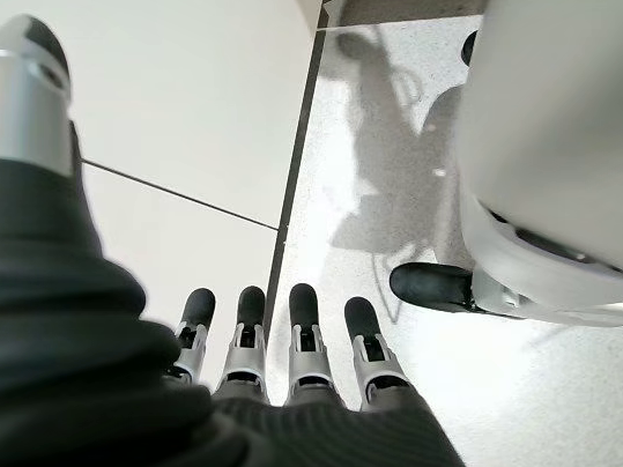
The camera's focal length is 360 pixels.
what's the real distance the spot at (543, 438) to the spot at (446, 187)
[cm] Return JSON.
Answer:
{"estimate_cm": 33.9}
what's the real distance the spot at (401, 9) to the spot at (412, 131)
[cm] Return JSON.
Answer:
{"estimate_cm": 20.8}
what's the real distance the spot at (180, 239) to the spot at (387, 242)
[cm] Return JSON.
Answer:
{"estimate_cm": 33.6}
